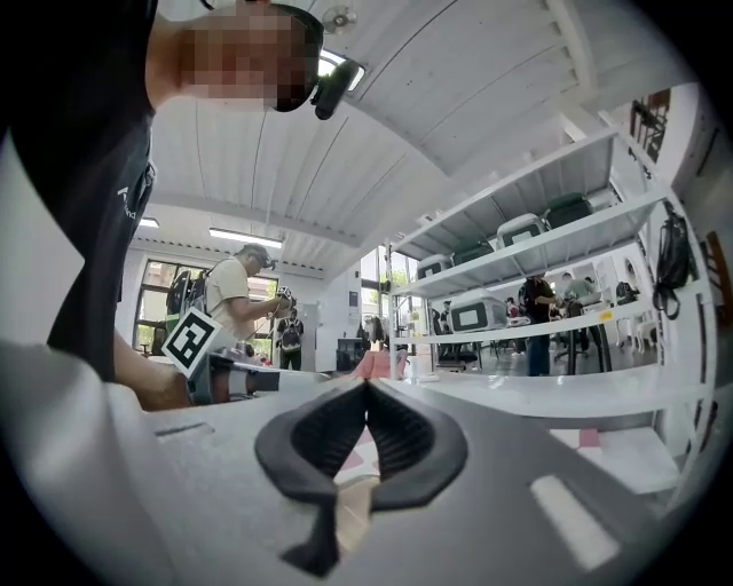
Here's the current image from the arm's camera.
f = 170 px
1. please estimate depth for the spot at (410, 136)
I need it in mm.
I'd say 1533 millimeters.
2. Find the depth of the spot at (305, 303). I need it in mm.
I'd say 4327 millimeters.
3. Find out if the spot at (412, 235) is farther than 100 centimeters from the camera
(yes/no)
Yes.
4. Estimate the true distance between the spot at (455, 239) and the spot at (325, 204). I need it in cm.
Somewhere around 200.7 centimeters.
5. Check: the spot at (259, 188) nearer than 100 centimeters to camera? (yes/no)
No.
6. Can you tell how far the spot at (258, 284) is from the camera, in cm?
Close to 401.5 centimeters.
